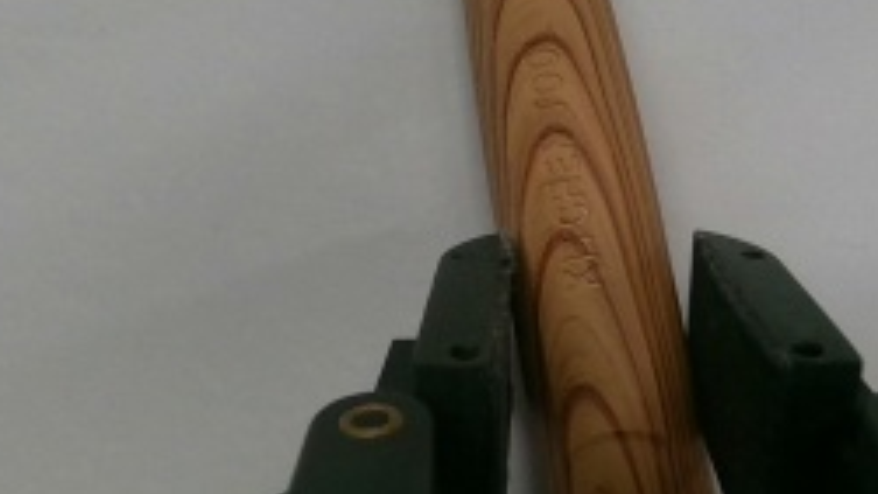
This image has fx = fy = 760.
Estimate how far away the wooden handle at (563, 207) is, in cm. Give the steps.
Physical size ≈ 2.0 cm
Edges: (499, 221), (653, 188)
Size in pixels = √((653 - 499)² + (221 - 188)²) = 157 px
Distance from the camera = focal length × physical size / size in pixels = 760 × 2.0 / 157 = 9.7 cm
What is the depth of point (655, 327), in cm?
9.0
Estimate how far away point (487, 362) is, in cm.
7.2
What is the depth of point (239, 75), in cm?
12.1
